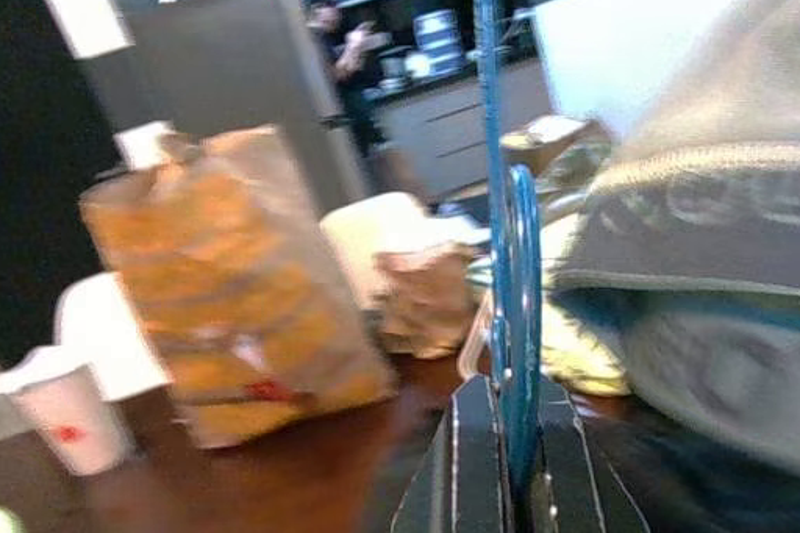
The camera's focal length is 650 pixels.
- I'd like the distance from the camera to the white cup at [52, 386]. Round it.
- 66 cm.
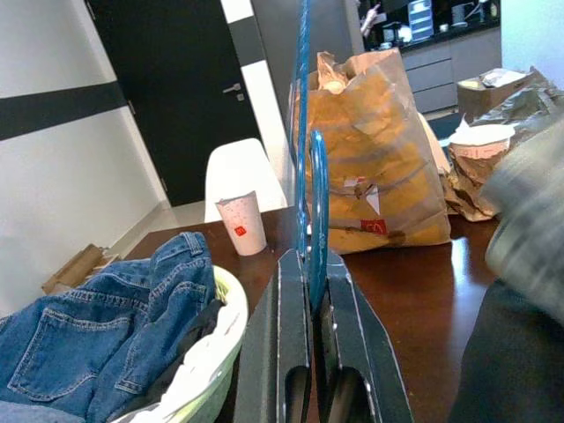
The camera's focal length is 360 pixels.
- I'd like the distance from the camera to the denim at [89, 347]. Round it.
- 40 cm.
